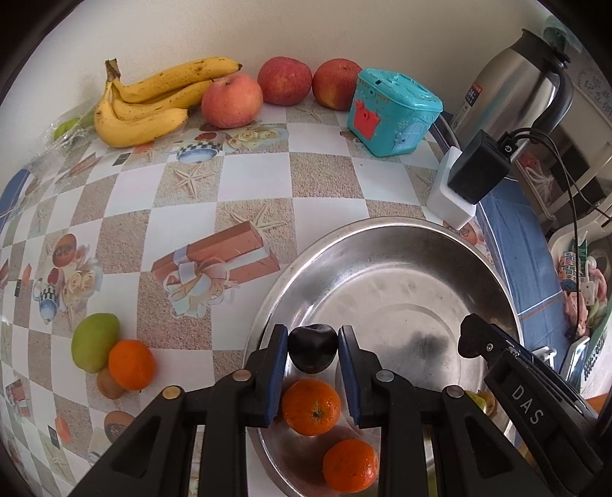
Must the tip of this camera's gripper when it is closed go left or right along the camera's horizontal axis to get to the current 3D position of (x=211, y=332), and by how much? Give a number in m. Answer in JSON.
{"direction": "left", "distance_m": 0.069}

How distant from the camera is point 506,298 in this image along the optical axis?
155mm

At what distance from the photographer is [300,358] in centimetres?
11.1

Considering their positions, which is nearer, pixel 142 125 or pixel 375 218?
pixel 375 218

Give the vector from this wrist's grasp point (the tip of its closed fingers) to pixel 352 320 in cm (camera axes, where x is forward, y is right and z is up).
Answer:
(3.7, 3.1, -0.2)

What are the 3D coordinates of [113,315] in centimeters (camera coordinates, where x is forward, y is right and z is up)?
(12.8, -14.8, -3.4)

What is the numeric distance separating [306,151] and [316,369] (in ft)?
0.676

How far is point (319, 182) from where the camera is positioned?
20.9 cm

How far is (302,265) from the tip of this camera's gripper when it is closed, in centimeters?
3.9

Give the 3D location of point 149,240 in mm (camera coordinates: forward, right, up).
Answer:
(168, -139, 25)

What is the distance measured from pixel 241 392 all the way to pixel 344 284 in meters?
0.120

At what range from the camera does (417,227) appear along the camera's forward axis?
167mm

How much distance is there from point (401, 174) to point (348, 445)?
0.257 m

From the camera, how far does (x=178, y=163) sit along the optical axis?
0.200 meters

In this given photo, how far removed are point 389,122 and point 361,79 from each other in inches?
2.25

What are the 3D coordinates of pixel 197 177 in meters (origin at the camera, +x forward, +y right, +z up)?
(0.195, -0.109, 0.089)

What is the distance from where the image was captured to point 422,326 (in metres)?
0.173

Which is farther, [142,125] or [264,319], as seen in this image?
[142,125]

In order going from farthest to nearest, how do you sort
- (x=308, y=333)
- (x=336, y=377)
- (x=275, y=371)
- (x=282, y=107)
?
1. (x=282, y=107)
2. (x=336, y=377)
3. (x=308, y=333)
4. (x=275, y=371)

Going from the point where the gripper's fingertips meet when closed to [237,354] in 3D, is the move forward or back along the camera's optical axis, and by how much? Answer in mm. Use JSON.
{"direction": "forward", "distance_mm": 19}

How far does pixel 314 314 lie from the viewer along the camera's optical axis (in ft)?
0.533

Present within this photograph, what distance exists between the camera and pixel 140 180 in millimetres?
187

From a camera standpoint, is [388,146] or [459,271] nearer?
[459,271]

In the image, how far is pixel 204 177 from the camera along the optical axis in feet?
0.644

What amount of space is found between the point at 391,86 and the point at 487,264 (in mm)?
185

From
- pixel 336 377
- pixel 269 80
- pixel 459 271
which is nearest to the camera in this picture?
pixel 336 377

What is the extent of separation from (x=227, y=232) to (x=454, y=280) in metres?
0.201
